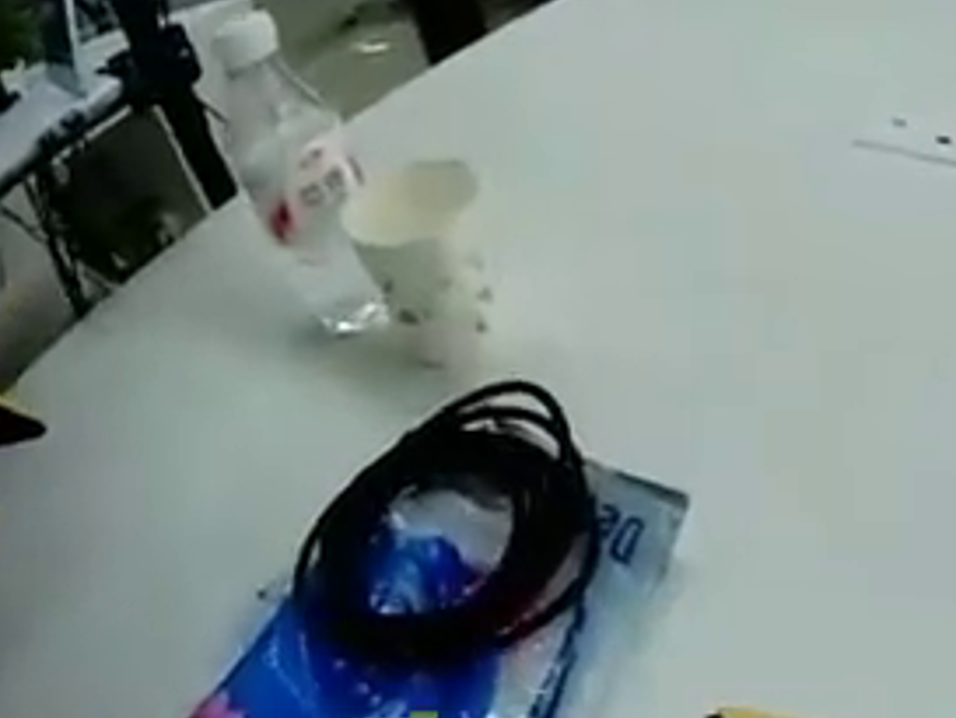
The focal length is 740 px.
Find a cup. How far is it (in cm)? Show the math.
Location: (407, 215)
Edges: (407, 167), (427, 362)
Apparent span = √((427 - 407)² + (362 - 167)²) = 196 px
True span ≈ 9.4 cm
Depth = focal length · true span / apparent span = 740 · 9.4 / 196 = 35.5 cm
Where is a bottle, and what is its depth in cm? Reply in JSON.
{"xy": [285, 138], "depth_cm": 31.5}
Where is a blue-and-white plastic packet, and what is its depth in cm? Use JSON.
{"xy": [509, 709], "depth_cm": 21.0}
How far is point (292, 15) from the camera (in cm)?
411.3
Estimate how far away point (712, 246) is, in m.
0.38
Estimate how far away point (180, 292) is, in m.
0.48
